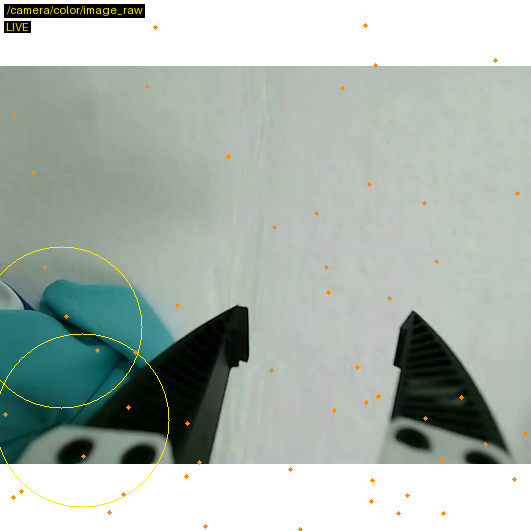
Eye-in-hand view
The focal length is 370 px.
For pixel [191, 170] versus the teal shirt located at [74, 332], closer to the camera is the teal shirt located at [74, 332].
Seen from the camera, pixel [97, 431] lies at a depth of 2.9in.
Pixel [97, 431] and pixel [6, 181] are 9.6in apart.
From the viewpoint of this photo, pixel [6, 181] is 9.9in away.
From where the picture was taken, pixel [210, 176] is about 9.5in away.
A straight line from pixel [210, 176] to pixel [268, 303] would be 3.6in long.
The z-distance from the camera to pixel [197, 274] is 9.6in.
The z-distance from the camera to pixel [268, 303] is 9.6in.
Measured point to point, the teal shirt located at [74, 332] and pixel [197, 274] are 3.0in apart.
